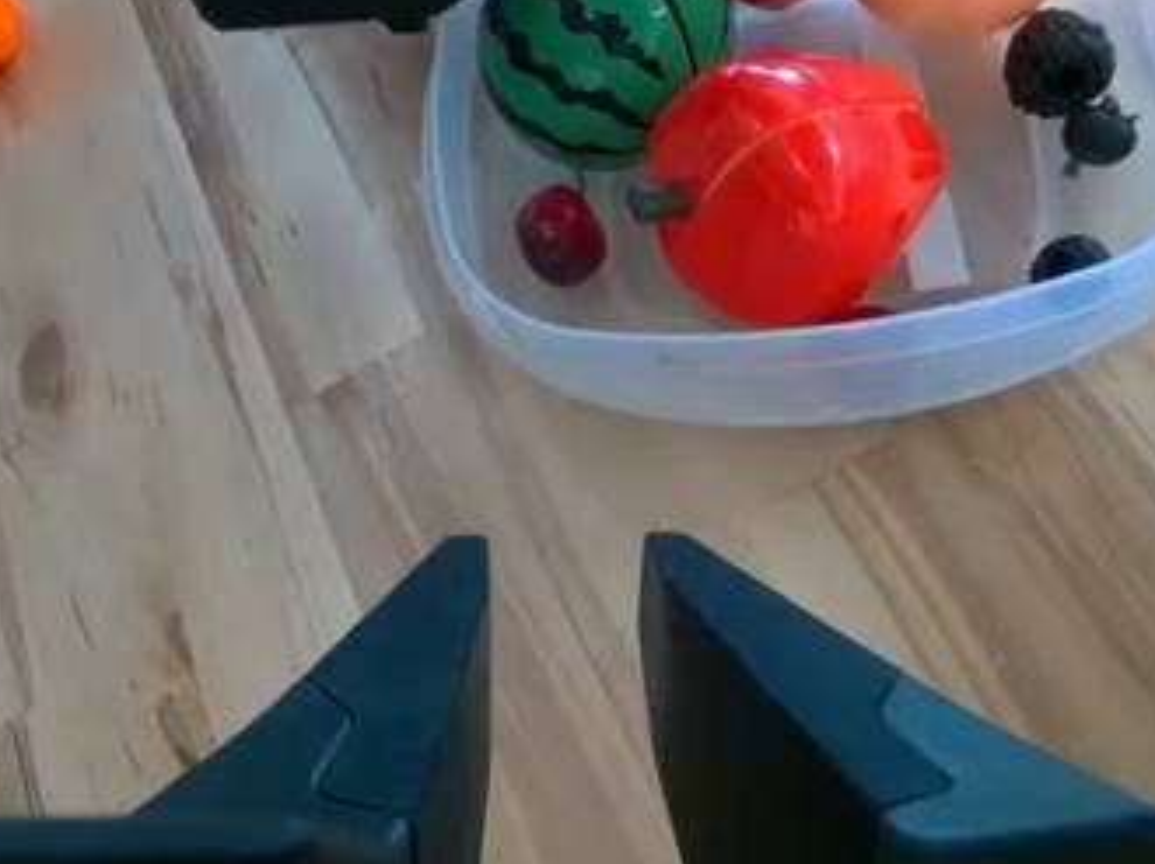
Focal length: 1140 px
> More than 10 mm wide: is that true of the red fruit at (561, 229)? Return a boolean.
True
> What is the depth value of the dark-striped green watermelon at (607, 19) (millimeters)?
Roughly 273 mm
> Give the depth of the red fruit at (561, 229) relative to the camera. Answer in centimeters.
Roughly 28.6 cm
